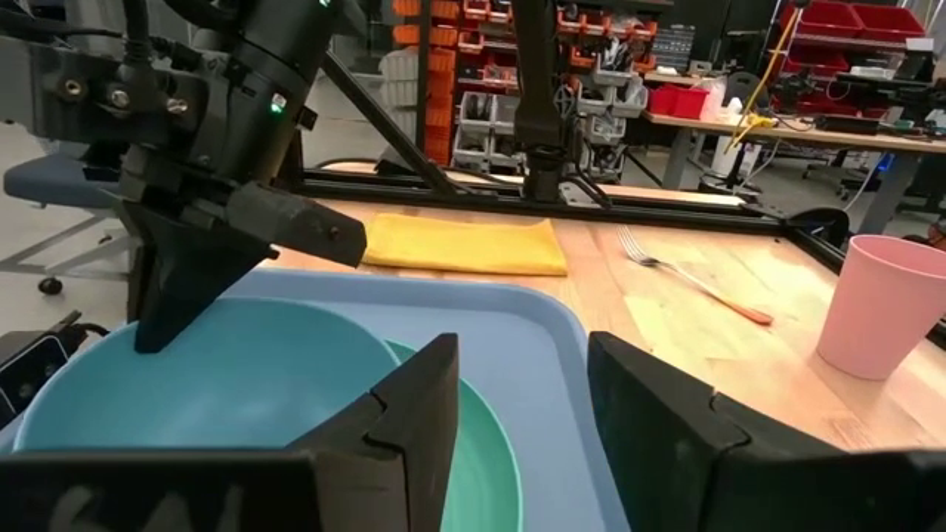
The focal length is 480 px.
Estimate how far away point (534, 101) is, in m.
0.588
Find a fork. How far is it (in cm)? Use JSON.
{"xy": [625, 237], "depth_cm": 63.4}
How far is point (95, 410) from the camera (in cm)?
20.8
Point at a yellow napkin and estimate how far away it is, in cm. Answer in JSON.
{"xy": [411, 243], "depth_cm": 54.2}
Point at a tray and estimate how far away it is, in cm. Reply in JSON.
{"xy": [523, 340], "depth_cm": 40.8}
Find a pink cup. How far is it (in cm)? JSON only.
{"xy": [889, 303], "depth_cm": 37.3}
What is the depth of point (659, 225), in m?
0.682
